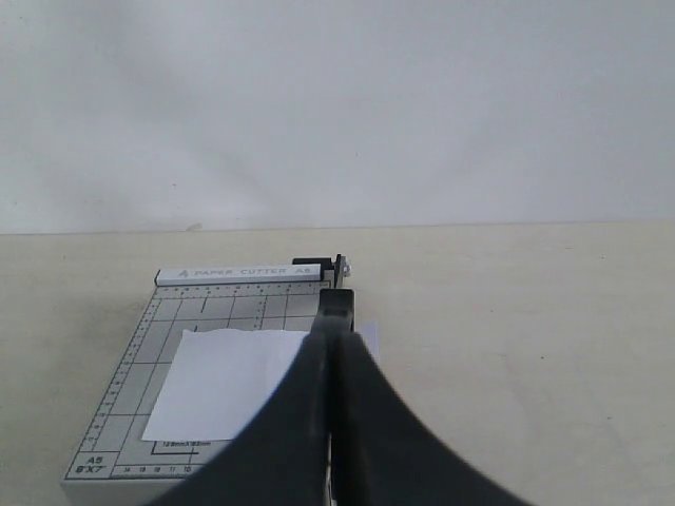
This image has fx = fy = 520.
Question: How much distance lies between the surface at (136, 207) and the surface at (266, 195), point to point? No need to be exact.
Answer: approx. 17 cm

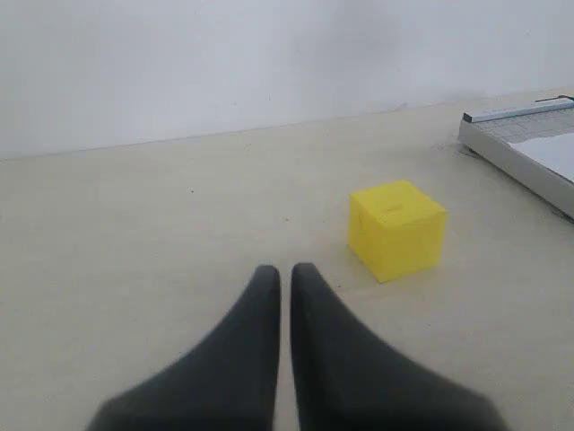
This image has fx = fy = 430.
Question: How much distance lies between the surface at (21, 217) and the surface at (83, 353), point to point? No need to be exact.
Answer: approx. 22 cm

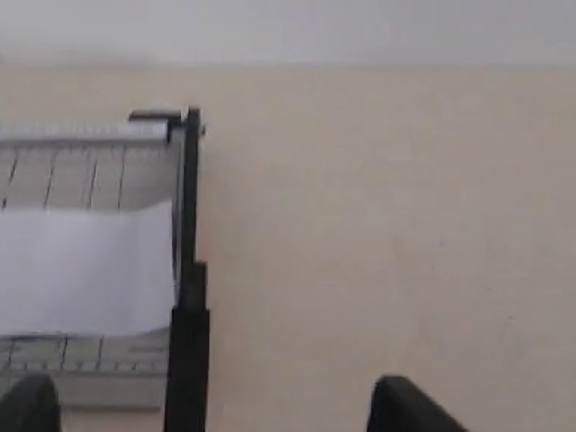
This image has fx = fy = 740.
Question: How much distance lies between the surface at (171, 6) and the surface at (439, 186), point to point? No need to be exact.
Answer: approx. 27 cm

